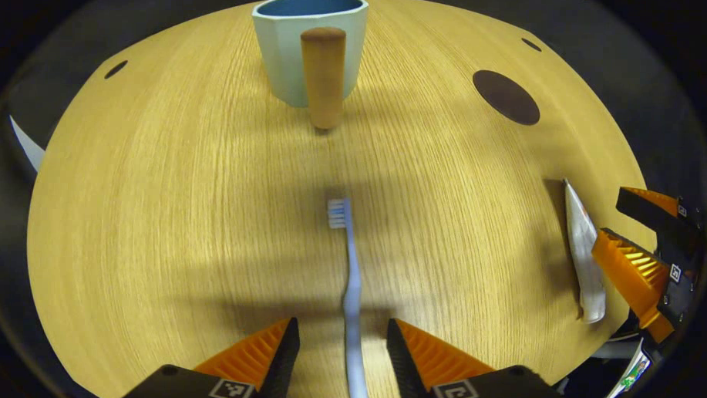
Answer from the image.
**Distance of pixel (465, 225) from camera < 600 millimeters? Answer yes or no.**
Yes.

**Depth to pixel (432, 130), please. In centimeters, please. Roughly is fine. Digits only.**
27

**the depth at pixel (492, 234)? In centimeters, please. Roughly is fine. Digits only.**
23

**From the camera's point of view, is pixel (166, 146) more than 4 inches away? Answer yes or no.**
Yes.

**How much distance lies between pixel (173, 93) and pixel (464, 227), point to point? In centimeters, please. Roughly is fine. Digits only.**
44

